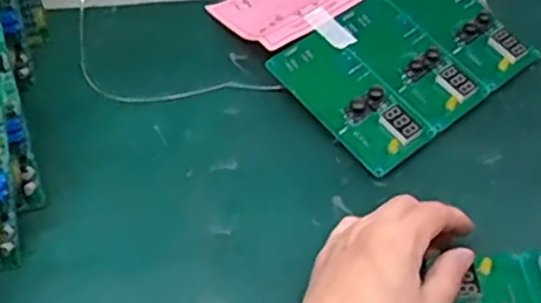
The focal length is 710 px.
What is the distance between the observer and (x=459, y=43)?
0.455 meters

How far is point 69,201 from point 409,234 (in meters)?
0.199

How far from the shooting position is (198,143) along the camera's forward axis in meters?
0.443

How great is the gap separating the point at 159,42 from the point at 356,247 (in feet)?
0.781

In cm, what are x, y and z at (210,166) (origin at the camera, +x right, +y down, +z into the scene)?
(-3.6, 0.9, 43.3)

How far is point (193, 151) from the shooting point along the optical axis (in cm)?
44.0

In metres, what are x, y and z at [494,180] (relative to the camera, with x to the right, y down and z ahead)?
(0.131, 0.017, 0.410)

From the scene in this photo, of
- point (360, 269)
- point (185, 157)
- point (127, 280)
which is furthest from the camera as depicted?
point (185, 157)

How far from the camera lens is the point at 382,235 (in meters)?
0.327

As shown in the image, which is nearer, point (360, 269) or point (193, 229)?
point (360, 269)

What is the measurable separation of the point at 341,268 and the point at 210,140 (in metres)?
0.152

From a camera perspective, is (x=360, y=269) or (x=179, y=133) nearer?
(x=360, y=269)

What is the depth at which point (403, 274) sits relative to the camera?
31.7 centimetres

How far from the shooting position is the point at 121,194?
0.421 meters

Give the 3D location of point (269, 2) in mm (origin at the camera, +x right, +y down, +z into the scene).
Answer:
(0, -104, 495)

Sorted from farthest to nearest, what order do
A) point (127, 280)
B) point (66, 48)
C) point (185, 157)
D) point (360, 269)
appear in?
point (66, 48)
point (185, 157)
point (127, 280)
point (360, 269)

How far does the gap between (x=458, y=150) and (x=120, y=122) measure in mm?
211

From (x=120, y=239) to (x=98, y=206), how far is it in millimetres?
26

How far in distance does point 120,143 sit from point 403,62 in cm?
18.4

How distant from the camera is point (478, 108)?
17.30 inches

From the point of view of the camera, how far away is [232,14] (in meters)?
0.494

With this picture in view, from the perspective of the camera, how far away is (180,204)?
1.367ft

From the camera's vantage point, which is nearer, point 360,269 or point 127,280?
point 360,269
